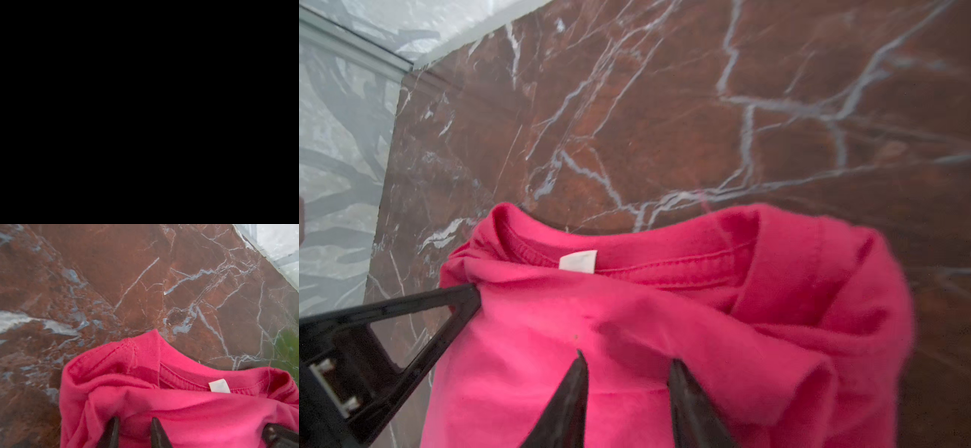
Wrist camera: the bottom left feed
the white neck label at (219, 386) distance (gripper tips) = 0.09 meters
